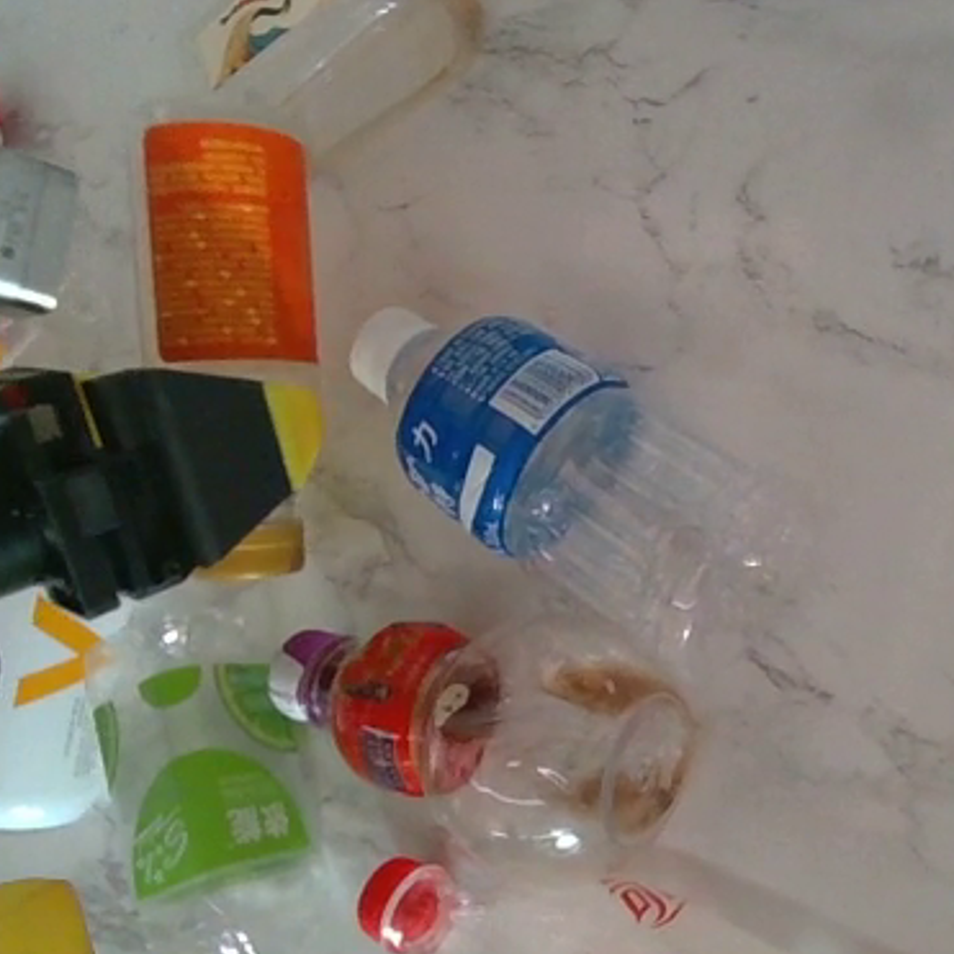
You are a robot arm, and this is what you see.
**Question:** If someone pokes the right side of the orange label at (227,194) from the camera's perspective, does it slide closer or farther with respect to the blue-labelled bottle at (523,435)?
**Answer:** farther

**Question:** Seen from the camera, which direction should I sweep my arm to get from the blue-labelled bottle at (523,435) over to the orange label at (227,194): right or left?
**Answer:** left

